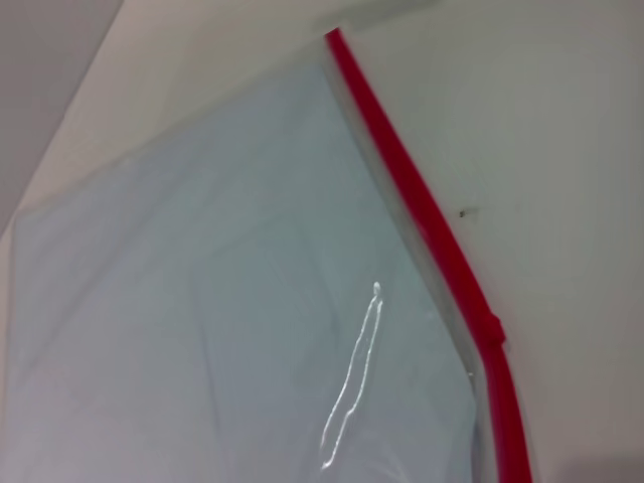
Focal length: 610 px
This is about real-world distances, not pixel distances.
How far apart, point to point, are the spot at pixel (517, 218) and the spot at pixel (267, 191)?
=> 13.1 centimetres
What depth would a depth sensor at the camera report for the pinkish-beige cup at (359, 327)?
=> not in view
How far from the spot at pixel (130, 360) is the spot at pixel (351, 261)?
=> 12.9 centimetres
